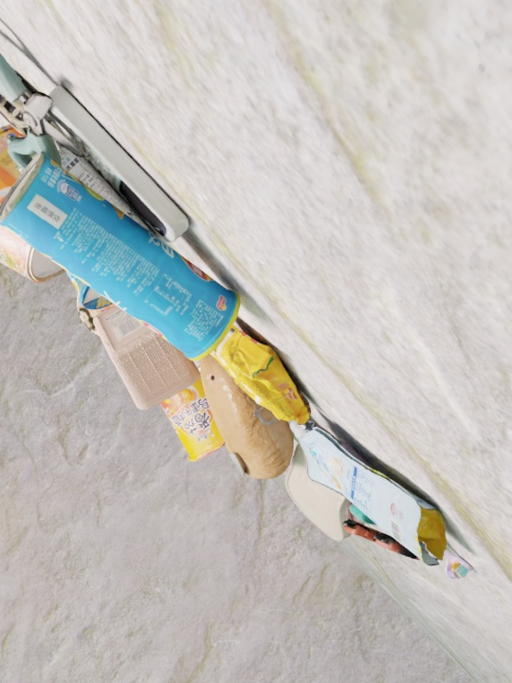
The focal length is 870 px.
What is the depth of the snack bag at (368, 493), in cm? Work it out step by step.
Edges: (297, 444), (446, 550)
Physical size parallel to the image plane ≈ 18.5 cm
Size in the image = √((446 − 297)² + (550 − 444)²) = 183 px
Distance = focal length × physical size / size in the image = 870 × 18.5 / 183 = 88.0 cm
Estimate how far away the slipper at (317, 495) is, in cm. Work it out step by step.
Edges: (289, 466), (349, 534)
Physical size parallel to the image plane ≈ 11.4 cm
Size in the image = √((349 − 289)² + (534 − 466)²) = 91 px
Distance = focal length × physical size / size in the image = 870 × 11.4 / 91 = 109.0 cm
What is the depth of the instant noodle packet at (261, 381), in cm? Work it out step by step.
Edges: (224, 338), (309, 418)
Physical size parallel to the image plane ≈ 11.8 cm
Size in the image = √((309 − 224)² + (418 − 338)²) = 117 px
Distance = focal length × physical size / size in the image = 870 × 11.8 / 117 = 87.7 cm
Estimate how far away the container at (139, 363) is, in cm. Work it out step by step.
Edges: (112, 304), (166, 399)
Physical size parallel to the image plane ≈ 13.3 cm
Size in the image = √((166 − 112)² + (399 − 304)²) = 109 px
Distance = focal length × physical size / size in the image = 870 × 13.3 / 109 = 106.2 cm
